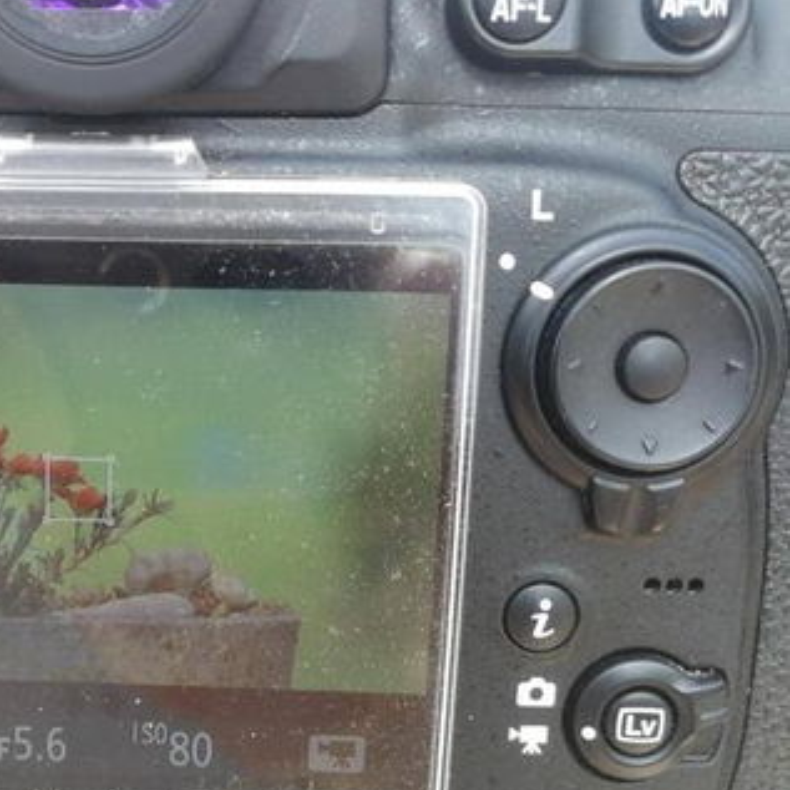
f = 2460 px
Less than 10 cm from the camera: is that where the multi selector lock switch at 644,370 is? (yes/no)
No
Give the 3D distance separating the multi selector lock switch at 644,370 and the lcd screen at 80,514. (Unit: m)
Approximately 0.052 m
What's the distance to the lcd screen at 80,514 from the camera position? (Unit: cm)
Approximately 22.3 cm
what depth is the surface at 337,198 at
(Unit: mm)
Approximately 218 mm
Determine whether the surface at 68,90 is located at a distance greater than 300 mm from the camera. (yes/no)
No
